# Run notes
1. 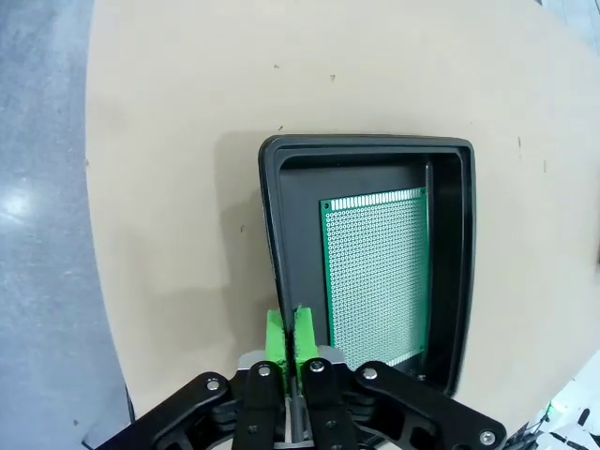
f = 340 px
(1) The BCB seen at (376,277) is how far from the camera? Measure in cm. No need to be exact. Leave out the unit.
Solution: 20
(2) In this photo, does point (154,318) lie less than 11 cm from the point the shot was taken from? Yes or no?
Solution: no
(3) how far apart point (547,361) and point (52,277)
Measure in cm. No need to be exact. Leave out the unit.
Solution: 117
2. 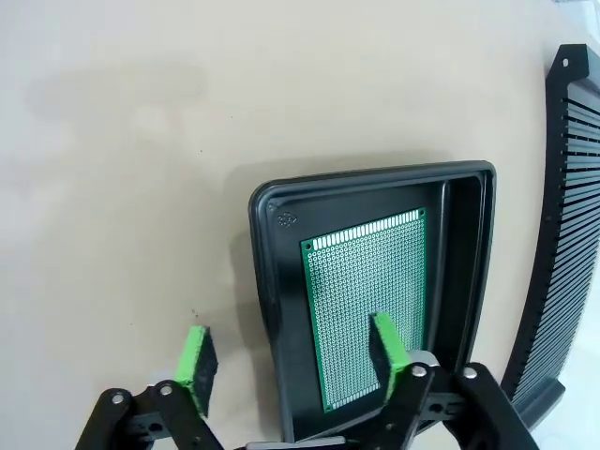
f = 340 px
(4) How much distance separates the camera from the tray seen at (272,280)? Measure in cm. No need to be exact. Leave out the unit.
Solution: 12
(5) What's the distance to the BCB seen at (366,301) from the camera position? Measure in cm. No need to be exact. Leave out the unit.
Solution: 18
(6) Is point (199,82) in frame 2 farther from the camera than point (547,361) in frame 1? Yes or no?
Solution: no
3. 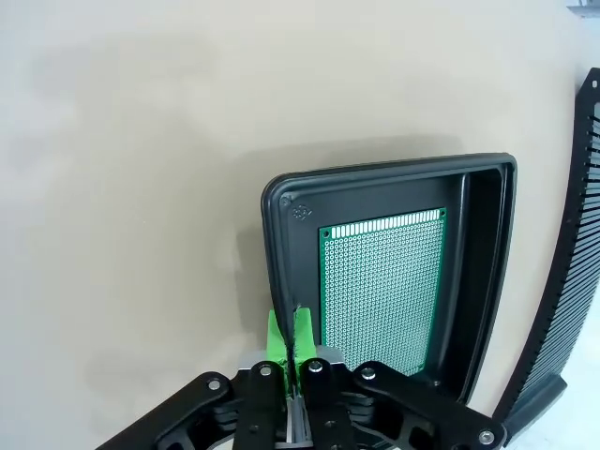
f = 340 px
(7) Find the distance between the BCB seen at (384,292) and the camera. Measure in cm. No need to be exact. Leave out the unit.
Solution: 16
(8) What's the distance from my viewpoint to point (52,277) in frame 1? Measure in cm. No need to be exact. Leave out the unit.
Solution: 81
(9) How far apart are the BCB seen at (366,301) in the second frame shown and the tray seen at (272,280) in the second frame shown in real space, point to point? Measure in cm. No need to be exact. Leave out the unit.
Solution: 8
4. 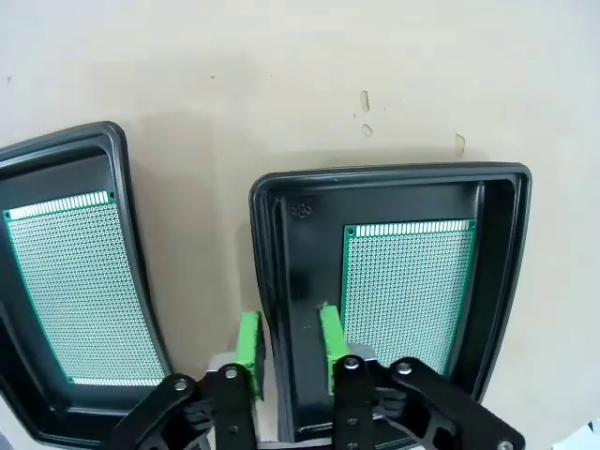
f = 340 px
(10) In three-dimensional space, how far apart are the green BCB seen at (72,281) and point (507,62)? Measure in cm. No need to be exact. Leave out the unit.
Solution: 27
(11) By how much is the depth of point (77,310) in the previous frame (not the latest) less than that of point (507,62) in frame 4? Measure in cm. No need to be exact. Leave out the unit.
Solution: 3
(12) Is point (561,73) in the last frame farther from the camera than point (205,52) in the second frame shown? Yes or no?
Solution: yes
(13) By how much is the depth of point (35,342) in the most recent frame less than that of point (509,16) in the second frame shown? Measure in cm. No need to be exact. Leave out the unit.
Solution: 3
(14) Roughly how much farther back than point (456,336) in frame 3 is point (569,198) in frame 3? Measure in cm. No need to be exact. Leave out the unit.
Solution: 7
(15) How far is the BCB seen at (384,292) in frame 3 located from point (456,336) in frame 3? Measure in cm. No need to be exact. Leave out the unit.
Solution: 7
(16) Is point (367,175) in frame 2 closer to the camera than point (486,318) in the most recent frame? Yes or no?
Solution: yes
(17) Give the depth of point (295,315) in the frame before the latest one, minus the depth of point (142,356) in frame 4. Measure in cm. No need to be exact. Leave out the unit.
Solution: -3
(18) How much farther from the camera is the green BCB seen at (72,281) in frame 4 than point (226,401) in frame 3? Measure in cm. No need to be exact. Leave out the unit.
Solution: 6
